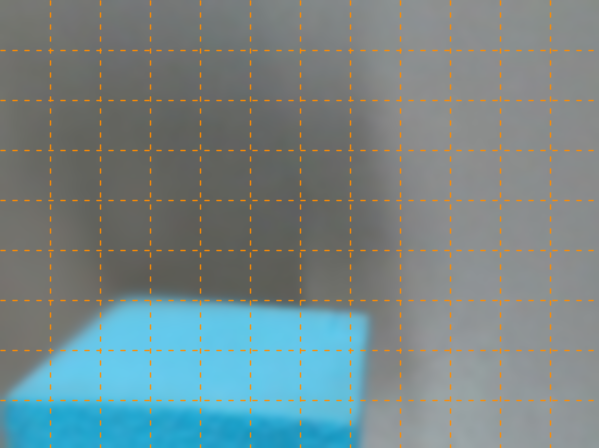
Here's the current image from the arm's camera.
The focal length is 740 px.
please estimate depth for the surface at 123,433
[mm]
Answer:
Roughly 119 mm.
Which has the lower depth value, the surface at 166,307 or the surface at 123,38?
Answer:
That would be the surface at 166,307.
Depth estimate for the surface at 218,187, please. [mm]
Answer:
Depth: 265 mm.
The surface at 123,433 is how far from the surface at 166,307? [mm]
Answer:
It's about 55 mm.
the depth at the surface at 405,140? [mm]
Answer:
Somewhere near 263 mm.
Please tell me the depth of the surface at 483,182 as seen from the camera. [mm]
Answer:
Looks like 261 mm.
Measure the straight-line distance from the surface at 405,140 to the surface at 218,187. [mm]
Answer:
Roughly 68 mm in a straight line.
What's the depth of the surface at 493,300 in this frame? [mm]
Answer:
259 mm.
